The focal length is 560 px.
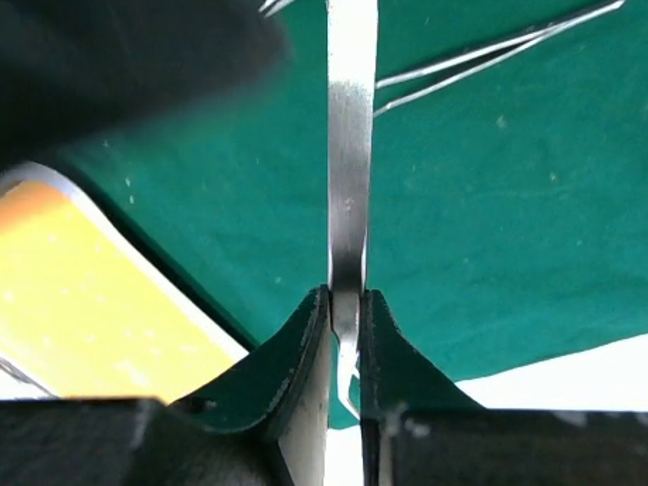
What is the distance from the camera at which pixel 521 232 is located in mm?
285

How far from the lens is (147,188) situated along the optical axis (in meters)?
0.289

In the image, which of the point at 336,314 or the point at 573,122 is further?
the point at 573,122

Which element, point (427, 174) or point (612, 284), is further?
point (612, 284)

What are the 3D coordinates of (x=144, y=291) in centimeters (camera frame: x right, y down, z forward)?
(-10.7, 2.9, 34.4)

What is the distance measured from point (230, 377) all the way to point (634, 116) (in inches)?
8.97

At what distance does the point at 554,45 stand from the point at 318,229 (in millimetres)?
145

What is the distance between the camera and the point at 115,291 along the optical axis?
0.348 metres

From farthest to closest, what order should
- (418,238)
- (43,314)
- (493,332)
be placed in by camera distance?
(43,314)
(493,332)
(418,238)

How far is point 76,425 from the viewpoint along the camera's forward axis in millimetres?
34

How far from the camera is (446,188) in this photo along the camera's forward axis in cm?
27.5

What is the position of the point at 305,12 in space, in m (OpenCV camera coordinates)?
(-0.007, -0.096, 0.230)

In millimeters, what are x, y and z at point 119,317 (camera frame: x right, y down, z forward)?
(-129, 47, 363)

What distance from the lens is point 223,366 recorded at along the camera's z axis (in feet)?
1.251

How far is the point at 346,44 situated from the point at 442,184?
6.83 inches

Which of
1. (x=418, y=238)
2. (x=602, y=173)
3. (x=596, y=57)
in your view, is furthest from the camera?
(x=418, y=238)

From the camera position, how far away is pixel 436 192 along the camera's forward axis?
0.910ft

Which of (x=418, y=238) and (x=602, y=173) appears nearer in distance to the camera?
(x=602, y=173)

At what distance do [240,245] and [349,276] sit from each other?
174 millimetres

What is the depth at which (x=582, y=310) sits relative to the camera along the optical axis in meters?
0.311

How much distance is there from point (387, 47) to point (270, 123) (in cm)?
6.6

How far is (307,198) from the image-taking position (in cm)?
28.8

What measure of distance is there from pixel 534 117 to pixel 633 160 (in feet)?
0.177
